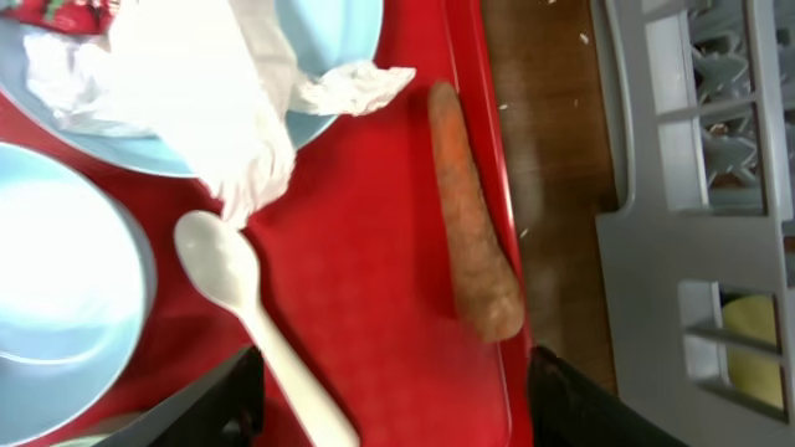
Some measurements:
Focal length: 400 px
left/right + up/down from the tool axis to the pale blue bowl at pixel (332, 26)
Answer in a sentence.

The in-plane displacement between the gripper axis and the pale blue bowl at pixel (332, 26) amounts to 35 millimetres left and 73 millimetres up.

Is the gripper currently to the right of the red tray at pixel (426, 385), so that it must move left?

No

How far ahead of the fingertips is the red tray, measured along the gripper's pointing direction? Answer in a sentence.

The approach depth from the fingertips to the red tray is about 103 millimetres.

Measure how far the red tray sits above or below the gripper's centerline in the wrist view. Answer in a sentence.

To line the gripper up with the red tray in its own frame, it must move 119 millimetres down.

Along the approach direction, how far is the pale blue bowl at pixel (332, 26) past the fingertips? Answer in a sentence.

Ignoring sideways offset, the pale blue bowl at pixel (332, 26) is ahead of the fingertips along the tool axis by 167 millimetres.

